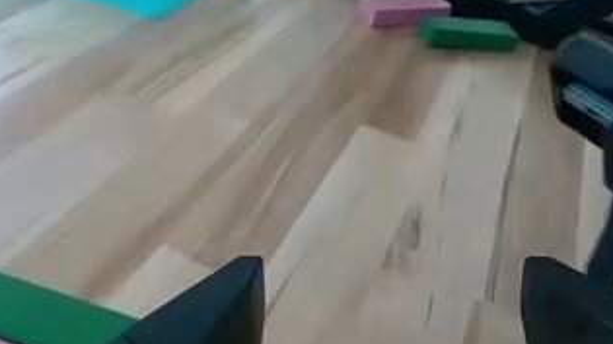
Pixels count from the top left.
true distance pixel (x=65, y=41) to pixel (x=329, y=263):
8.7 inches
depth reading for pixel (x=359, y=39):
18.0 inches
pixel (x=84, y=127) depth from viewpoint:
12.8 inches
sensor-to-pixel (x=329, y=263) distance:
11.0 inches
pixel (x=65, y=41) behind pixel (x=325, y=236) (depth):
3.6 inches
estimated 3D distance, pixel (x=468, y=115) to pixel (x=325, y=236):
6.2 inches
pixel (x=213, y=327) or pixel (x=468, y=115) in front:
pixel (x=213, y=327)
3D dist pixel (x=84, y=127) to pixel (x=213, y=327):
10.6 inches
